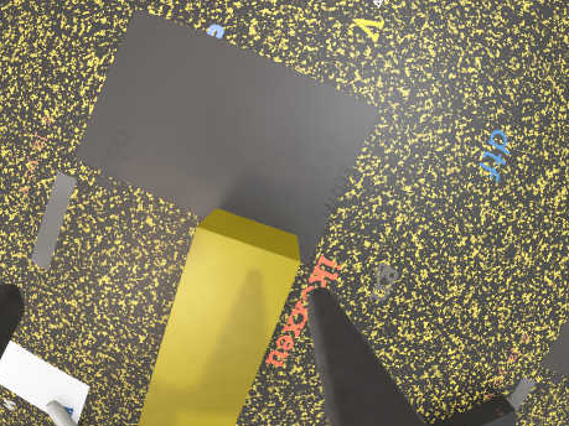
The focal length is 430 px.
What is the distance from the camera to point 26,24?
21.2 centimetres

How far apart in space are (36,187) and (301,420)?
0.221m

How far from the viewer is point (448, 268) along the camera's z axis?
0.236 metres

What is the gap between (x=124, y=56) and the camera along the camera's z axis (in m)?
0.217

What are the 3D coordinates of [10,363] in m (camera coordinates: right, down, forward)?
(-0.194, 0.110, 0.248)

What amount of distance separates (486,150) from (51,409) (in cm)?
32.4

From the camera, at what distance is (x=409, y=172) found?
227mm

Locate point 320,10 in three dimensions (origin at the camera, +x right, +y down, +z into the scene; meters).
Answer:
(0.021, -0.110, 0.214)

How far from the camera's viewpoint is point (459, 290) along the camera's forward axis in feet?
0.781

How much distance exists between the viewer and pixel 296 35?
216 mm

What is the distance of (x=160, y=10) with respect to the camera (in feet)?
0.698

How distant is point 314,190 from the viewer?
22.9 centimetres
